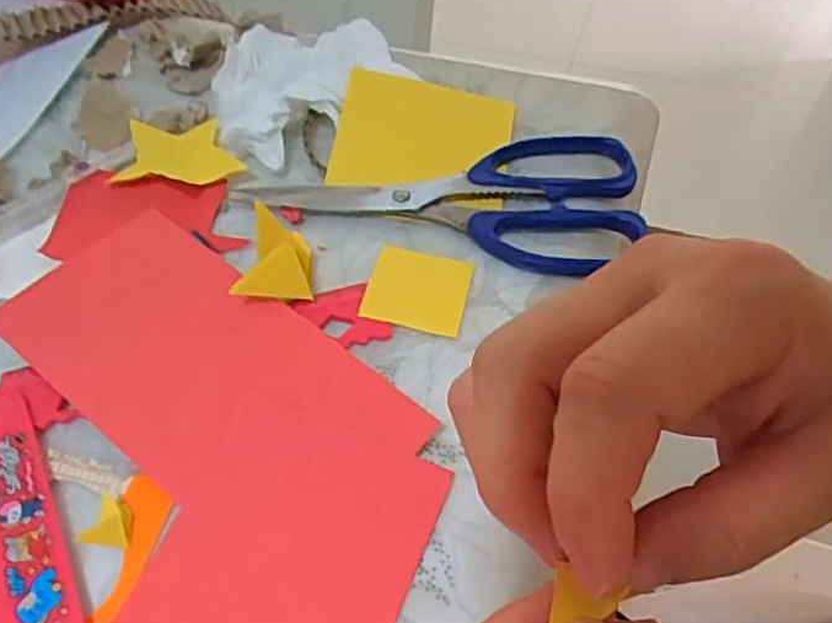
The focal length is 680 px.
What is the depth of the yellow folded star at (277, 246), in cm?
28.2
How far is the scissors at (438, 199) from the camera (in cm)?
31.8
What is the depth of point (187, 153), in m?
0.330
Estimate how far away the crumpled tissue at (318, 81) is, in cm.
35.7
